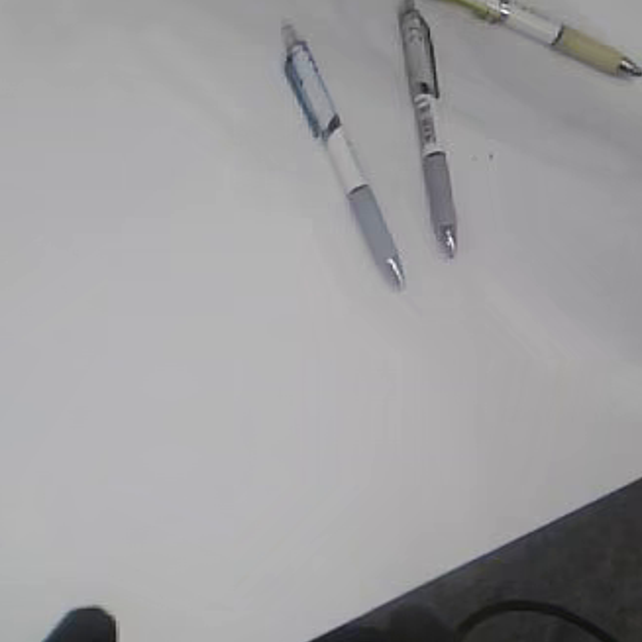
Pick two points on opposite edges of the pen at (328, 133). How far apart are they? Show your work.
Real size ≈ 14.8 cm
Edges: (282, 28), (397, 287)
Size in pixels = sqrt((397 - 282)^2 + (287 - 28)^2) = 283 px
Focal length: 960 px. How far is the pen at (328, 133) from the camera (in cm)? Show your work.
Distance from the camera = focal length * real size / size in pixels = 960 * 14.8 / 283 = 50.2 cm
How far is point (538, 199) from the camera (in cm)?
51.3
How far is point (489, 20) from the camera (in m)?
0.531
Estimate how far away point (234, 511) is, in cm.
43.7
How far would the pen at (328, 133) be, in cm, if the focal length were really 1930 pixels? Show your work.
Distance from the camera = focal length * real size / size in pixels = 1930 * 14.8 / 283 = 100.9 cm
